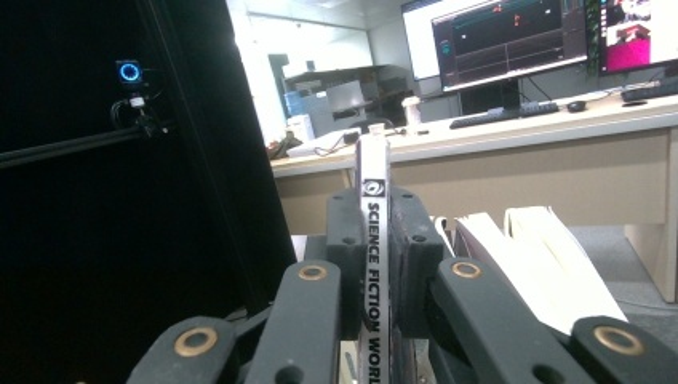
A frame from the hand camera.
<question>Depth reading at the point at (152, 218)? Measure in centimeters. A rough figure will do. Just the number.</question>
<answer>128</answer>
<question>Range to the point at (394, 40)? Measure in centimeters. A rough figure will do. Just the number.</question>
<answer>456</answer>
<question>If I'm looking through this camera, how far away is the point at (459, 200)? Measure in centimeters. A rough figure will do. Just the number.</question>
<answer>147</answer>
<question>How far would I have to move to get from the point at (634, 148) to the point at (248, 149) in a straight line? Measure in centimeters. A rough figure will do. Just the number.</question>
<answer>137</answer>
